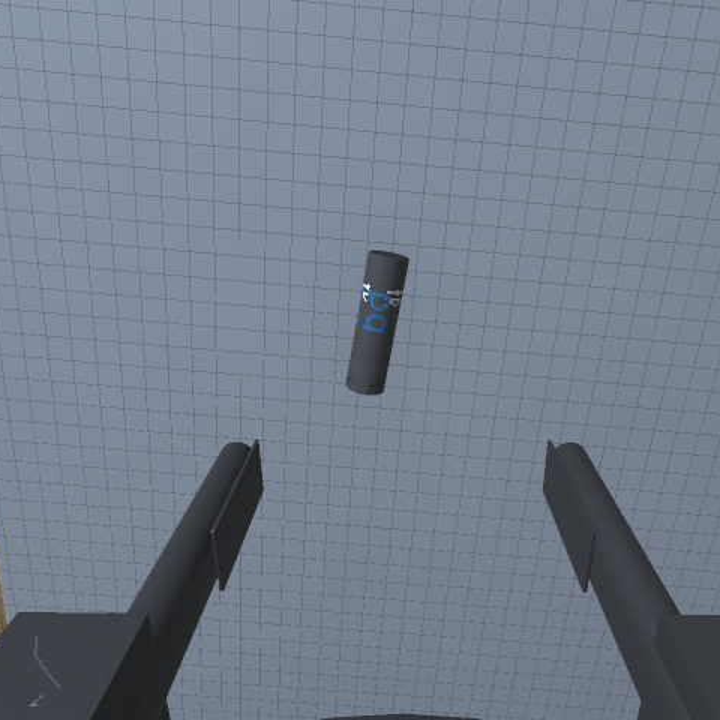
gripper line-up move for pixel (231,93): Left 56 mm, up 87 mm.
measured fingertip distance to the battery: 70 mm.
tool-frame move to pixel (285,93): Left 39 mm, up 87 mm, forward 87 mm.
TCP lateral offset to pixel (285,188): Left 40 mm.
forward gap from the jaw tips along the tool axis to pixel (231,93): 87 mm.
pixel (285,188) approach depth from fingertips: 85 mm.
